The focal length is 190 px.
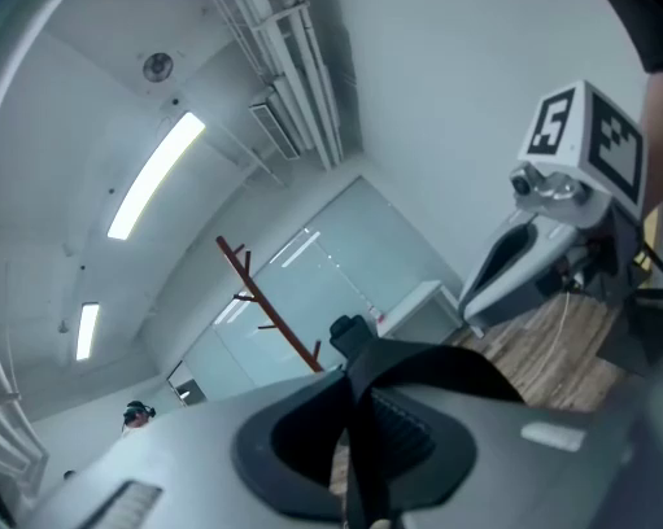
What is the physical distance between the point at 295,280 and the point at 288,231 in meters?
0.71

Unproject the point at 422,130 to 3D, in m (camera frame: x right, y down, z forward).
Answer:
(0.744, -1.152, 1.399)

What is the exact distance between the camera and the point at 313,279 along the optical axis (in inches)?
103.47

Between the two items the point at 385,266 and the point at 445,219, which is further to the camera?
the point at 385,266

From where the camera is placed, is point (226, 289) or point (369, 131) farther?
point (226, 289)

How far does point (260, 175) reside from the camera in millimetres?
2947

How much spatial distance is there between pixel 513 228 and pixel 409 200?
2.62 m

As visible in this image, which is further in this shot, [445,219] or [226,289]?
[226,289]

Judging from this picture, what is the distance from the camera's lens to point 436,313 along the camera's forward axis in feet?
7.41

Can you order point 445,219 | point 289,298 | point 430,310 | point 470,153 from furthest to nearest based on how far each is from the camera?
point 289,298 > point 430,310 > point 445,219 > point 470,153

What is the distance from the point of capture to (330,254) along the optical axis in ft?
8.62

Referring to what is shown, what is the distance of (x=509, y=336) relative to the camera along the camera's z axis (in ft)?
4.32

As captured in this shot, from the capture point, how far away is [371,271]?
8.254ft

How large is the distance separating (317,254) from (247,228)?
3.912ft

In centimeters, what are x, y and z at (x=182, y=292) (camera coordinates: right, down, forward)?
(-262.9, 44.7, 299.7)

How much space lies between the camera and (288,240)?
2.75 m

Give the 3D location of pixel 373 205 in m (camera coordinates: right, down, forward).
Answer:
(0.561, -0.816, 2.611)

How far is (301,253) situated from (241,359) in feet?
6.20

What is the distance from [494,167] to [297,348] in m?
1.58

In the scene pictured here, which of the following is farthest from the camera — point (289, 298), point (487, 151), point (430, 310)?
point (289, 298)

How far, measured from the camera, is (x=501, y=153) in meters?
0.89

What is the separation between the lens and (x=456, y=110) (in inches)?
38.36

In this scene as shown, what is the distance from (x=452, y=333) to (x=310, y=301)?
6.339 feet
